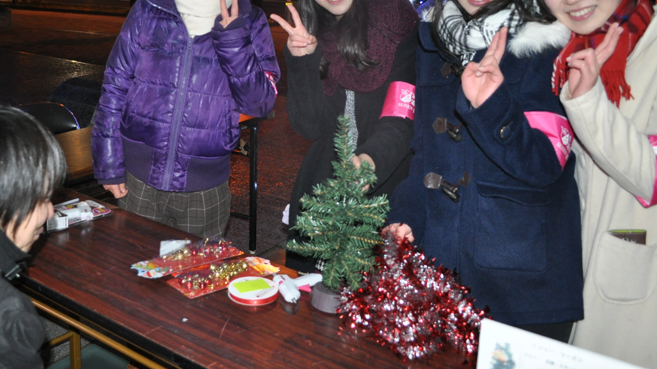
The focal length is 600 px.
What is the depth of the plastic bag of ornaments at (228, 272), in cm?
207.8
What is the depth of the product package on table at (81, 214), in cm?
255.3
